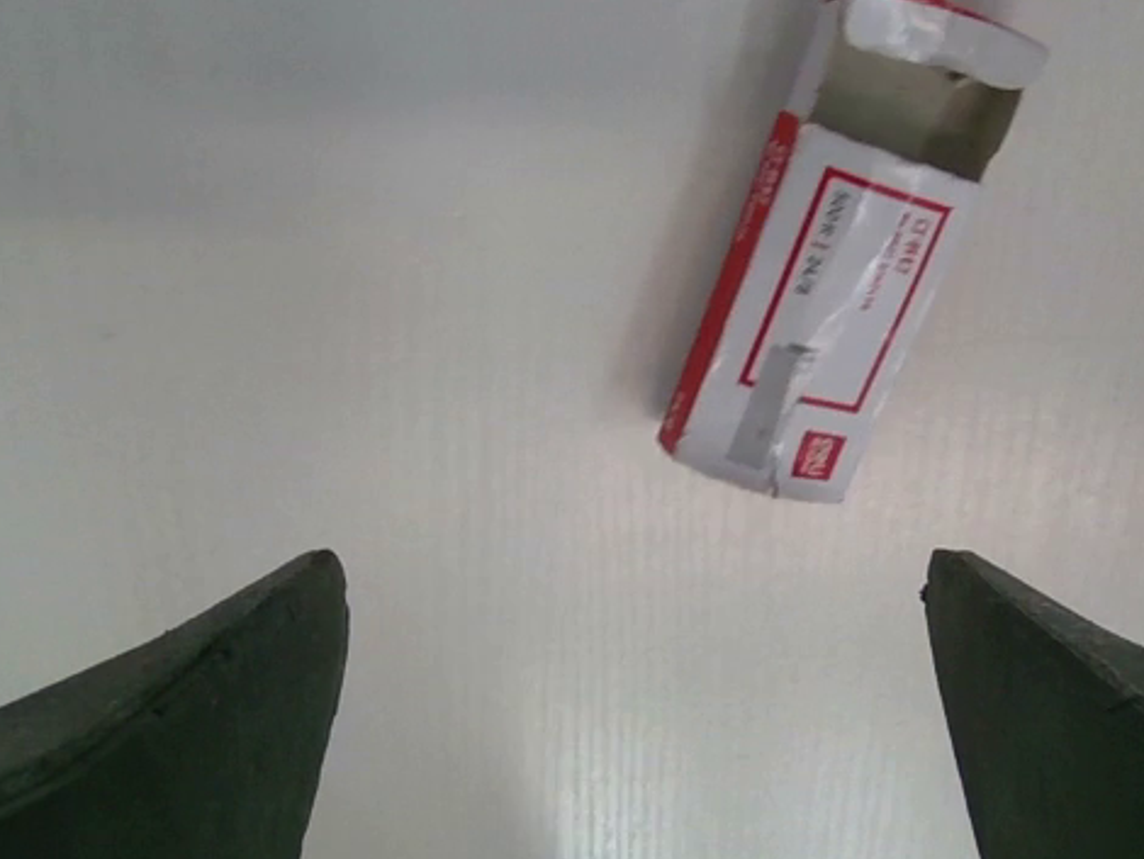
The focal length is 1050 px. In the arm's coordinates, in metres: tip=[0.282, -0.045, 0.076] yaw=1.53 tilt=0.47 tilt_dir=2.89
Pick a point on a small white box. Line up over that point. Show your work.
Small white box: pixel (911, 81)
Spot straight below the gripper: (602, 392)
Gap right in the image ≈ 0.057 m
Gap up in the image ≈ 0.059 m
Image right, in the arm's axes = (cos(yaw), sin(yaw)) = (cos(1.53), sin(1.53)) = (0.041, 0.999)
Image up, in the arm's axes = (-sin(yaw), cos(yaw)) = (-0.999, 0.041)
Move = gap right × image right + gap up × image up = 0.057 × (0.041, 0.999) + 0.059 × (-0.999, 0.041) = (-0.057, 0.059) m
New position = tip + move = (0.282, -0.045) + (-0.057, 0.059) = (0.225, 0.014) m
Distance to move = √((-0.057)² + 0.059²) = 0.082 m
Lined up to begin with (within 0.02 m)? 0.082 ≥ 0.02, so no
